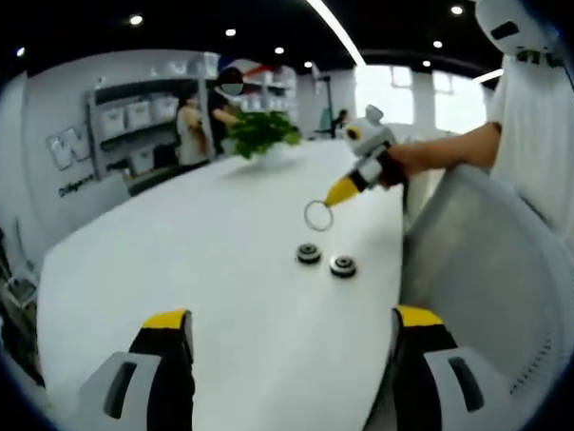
Does the spot at pixel (198,245) lie beyond 0.2 meters of the camera? Answer: Yes.
The spot at pixel (290,80) further away than the spot at pixel (124,148)? Answer: Yes.
Which one is deeper in the image, the spot at pixel (239,356) or the spot at pixel (309,113)? Answer: Between the spot at pixel (239,356) and the spot at pixel (309,113), the one that lies farther from the camera is the spot at pixel (309,113).
